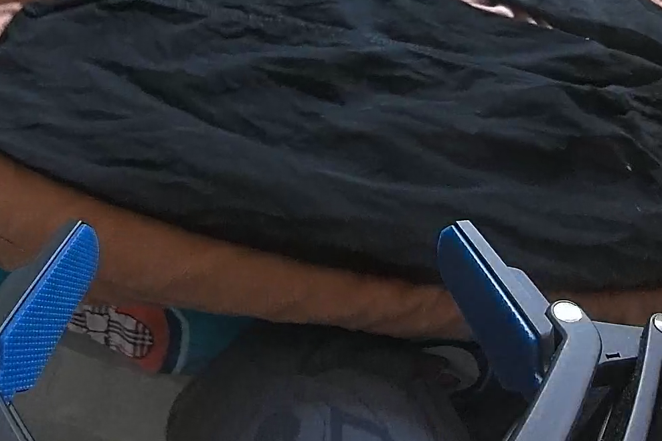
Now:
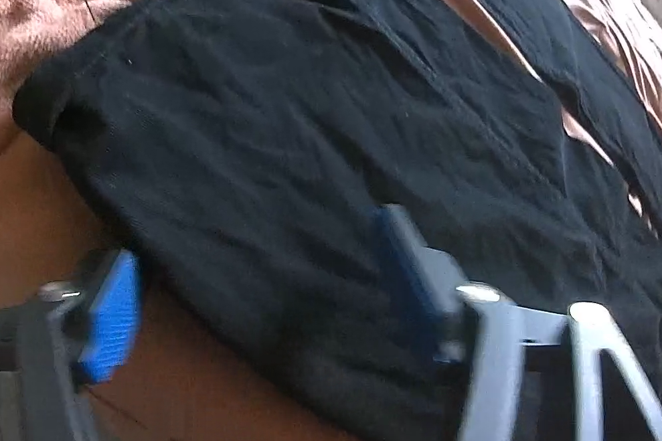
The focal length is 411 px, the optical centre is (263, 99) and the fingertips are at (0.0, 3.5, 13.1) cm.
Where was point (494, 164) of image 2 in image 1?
[253, 34]
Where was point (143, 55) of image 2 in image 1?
out of view
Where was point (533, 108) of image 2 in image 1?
out of view
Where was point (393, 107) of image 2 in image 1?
[154, 34]
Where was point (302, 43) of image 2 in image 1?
[86, 27]
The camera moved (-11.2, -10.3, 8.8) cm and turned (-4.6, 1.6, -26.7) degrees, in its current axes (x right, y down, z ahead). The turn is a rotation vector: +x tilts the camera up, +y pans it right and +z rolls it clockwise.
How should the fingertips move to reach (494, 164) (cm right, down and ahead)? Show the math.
Same point in image 1: (253, 34)
Lens distortion: too large to triangulate
Depth by eye ≈ 17.2 cm
Right of the camera ≈ 11.0 cm
Down from the camera ≈ 3.1 cm
From the fingertips = (right, down, depth) − fingertips = (11.0, 3.1, 17.2) − (0.0, 3.5, 13.1) = (11.0, -0.4, 4.1) cm
Between the fingers? no
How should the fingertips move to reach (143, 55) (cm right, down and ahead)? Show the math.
Same point in image 1: out of view, so can't triangulate
Depth by eye ≈ 13.9 cm
Right of the camera ≈ -4.2 cm
Down from the camera ≈ -1.6 cm
From the fingertips = (right, down, depth) − fingertips = (-4.2, -1.6, 13.9) − (0.0, 3.5, 13.1) = (-4.2, -5.1, 0.8) cm
Between the fingers? no
